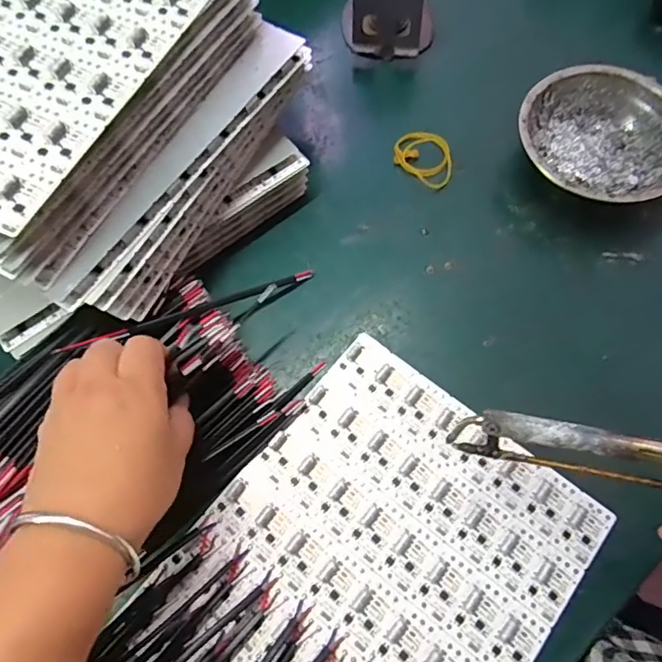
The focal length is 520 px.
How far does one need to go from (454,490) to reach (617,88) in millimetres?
337

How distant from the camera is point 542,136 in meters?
0.413

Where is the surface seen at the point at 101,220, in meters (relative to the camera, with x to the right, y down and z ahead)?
(-0.134, -0.064, 0.317)

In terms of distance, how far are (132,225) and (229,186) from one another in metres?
0.082

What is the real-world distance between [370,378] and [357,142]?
8.08 inches

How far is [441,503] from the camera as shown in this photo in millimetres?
317

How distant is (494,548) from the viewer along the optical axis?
0.993 ft

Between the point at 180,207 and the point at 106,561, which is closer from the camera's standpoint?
the point at 106,561

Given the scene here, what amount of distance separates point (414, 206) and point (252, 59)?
153mm

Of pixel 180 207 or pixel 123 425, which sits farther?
pixel 180 207

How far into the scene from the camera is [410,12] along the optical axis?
44.1cm

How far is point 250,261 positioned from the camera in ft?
1.313

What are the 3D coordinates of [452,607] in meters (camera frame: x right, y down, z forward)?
(0.072, 0.163, 0.290)

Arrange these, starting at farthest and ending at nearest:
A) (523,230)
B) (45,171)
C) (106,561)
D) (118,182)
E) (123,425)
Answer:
(523,230)
(118,182)
(45,171)
(123,425)
(106,561)

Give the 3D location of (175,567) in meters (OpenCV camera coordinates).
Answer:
(-0.093, 0.143, 0.310)

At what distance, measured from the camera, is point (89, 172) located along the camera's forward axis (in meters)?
0.309

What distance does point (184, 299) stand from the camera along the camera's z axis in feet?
1.175

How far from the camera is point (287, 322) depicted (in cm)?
37.6

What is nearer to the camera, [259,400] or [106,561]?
[106,561]

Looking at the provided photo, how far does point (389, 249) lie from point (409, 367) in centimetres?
9.7

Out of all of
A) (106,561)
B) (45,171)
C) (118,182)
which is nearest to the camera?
(106,561)

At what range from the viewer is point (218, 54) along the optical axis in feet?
1.159

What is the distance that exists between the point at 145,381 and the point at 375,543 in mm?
165
